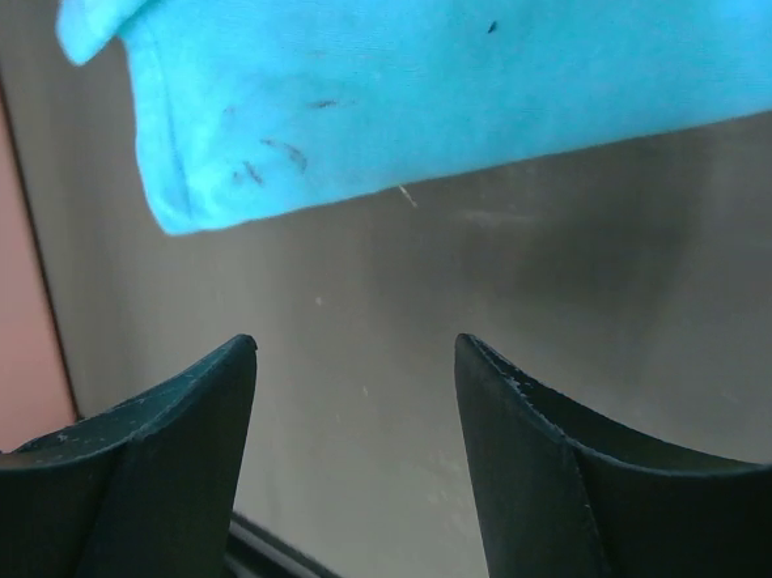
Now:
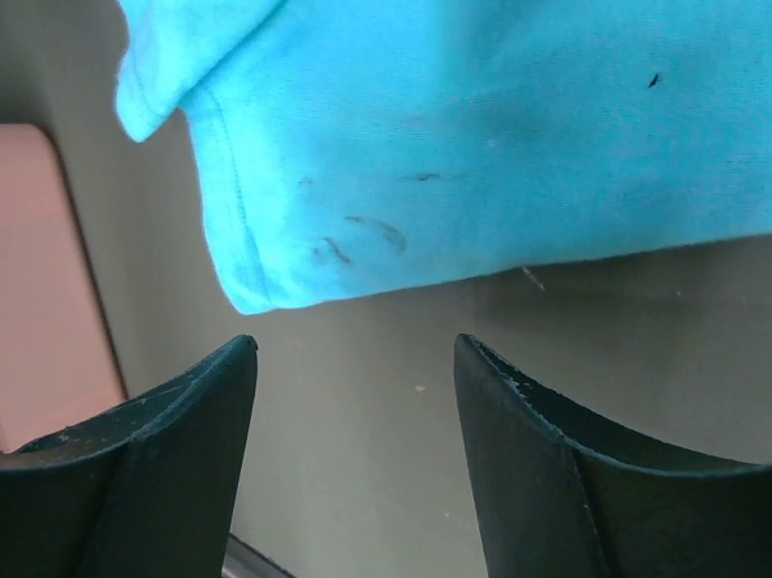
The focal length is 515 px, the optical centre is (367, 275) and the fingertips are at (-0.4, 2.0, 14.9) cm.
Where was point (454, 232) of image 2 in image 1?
[346, 153]
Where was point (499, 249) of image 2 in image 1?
[380, 168]
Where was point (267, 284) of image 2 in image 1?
[192, 205]
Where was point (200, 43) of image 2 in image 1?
out of view
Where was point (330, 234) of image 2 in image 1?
[248, 157]
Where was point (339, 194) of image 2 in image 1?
[257, 120]
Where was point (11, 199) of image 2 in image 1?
out of view
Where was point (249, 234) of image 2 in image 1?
[177, 159]
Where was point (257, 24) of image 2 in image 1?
out of view
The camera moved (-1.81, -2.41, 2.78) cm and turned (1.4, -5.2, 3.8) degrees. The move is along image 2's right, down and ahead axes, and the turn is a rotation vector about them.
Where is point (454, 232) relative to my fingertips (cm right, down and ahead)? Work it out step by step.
In image 1: (346, 153)
Lens distortion: small
With the camera's turn undone = (346, 153) rotated by (-1.4, 5.2, -3.8) degrees = (385, 166)
Disparity in x = 385 - 454 = -69 px
Pixels from centre = 385 - 367 = 18 px
Depth = (focal length * move right - pixels from centre * move ahead) / disparity = (515 * (-1.81) - 18 * 2.78) / (-69) = (-932.15 - 50.04) / (-69) = -982.19 / (-69) = 14.2 cm
Right of the camera = (x - centre x) * depth / focal length = (454 - 367) * 14.2 / 515 = 2.4 cm
Down from the camera = (y - centre y) * depth / focal length = (232 - 275) * 14.2 / 515 = -1.2 cm
From the fingertips = (right, down, depth) - fingertips = (2.4, -1.2, 14.2) - (-0.4, 2.0, 14.9) = (2.8, -3.2, -0.7) cm
Between the fingers? no
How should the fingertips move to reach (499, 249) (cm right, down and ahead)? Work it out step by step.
In image 1: (380, 168)
Lens distortion: small
With the camera's turn undone = (380, 168) rotated by (-1.4, 5.2, -3.8) degrees = (420, 178)
Disparity in x = 420 - 499 = -79 px
Pixels from centre = 420 - 367 = 53 px
Depth = (focal length * move right - pixels from centre * move ahead) / disparity = (515 * (-1.81) - 53 * 2.78) / (-79) = (-932.15 - 147.34) / (-79) = -1079.49 / (-79) = 13.7 cm
Right of the camera = (x - centre x) * depth / focal length = (499 - 367) * 13.7 / 515 = 3.5 cm
Down from the camera = (y - centre y) * depth / focal length = (249 - 275) * 13.7 / 515 = -0.7 cm
From the fingertips = (right, down, depth) - fingertips = (3.5, -0.7, 13.7) - (-0.4, 2.0, 14.9) = (3.9, -2.7, -1.2) cm
Between the fingers? no
